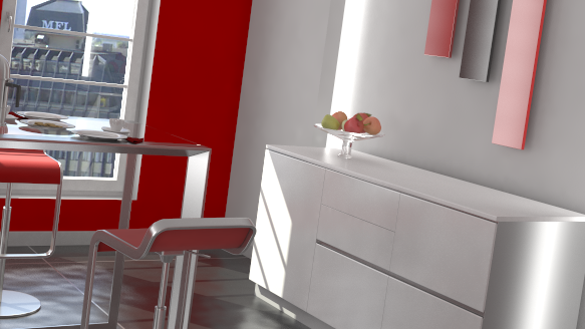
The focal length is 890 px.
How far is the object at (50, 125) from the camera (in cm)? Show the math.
Edges: (25, 123), (75, 126)
True size ≈ 20.2 cm
Size in pixels = √((75 - 25)² + (126 - 123)²) = 50 px
Distance from the camera = focal length × true size / size in pixels = 890 × 20.2 / 50 = 359.6 cm
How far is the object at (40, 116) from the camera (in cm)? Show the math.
Edges: (19, 114), (68, 117)
True size ≈ 21.1 cm
Size in pixels = √((68 - 19)² + (117 - 114)²) = 49 px
Distance from the camera = focal length × true size / size in pixels = 890 × 21.1 / 49 = 383.2 cm
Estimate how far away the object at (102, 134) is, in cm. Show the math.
Edges: (73, 132), (126, 137)
True size ≈ 20.6 cm
Size in pixels = √((126 - 73)² + (137 - 132)²) = 53 px
Distance from the camera = focal length × true size / size in pixels = 890 × 20.6 / 53 = 345.9 cm
